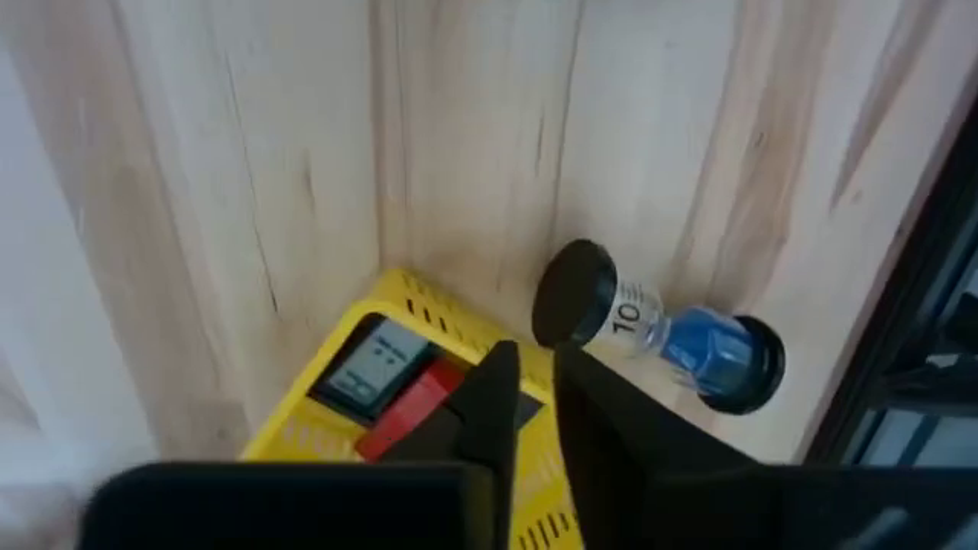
- Seen from the camera, does reaching the black cap at (761, 382) from its right put the hand between the black round lid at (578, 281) and the black cap at (761, 382)?
- No
- Reading across the image the way English is read, which one comes earlier, the black round lid or the black cap at (761, 382)?
- The black round lid
- If a printer prints this photo starting from its top edge, which of the black round lid or the black cap at (761, 382) gets printed first?
- The black round lid
- If you swept your eyes down from the top edge of the picture, which of the black round lid or the black cap at (761, 382) would you come to first?
- The black round lid
